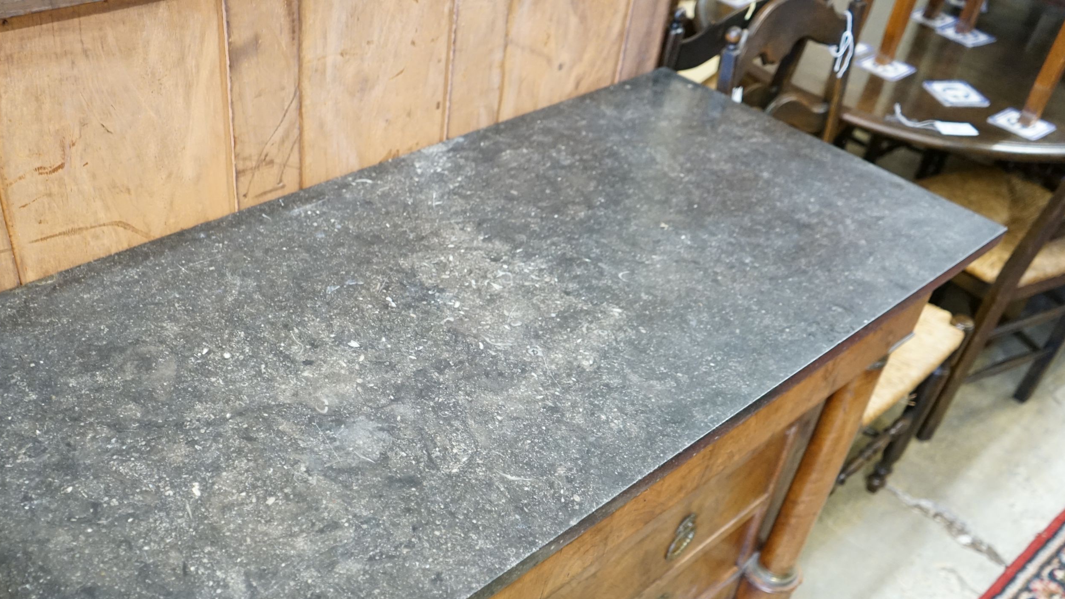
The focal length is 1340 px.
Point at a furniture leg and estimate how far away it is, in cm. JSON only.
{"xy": [796, 520], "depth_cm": 202.8}
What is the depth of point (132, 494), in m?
1.375
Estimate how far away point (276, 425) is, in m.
1.448
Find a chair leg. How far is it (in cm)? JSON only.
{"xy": [958, 366], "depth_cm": 257.4}
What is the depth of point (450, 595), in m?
1.332
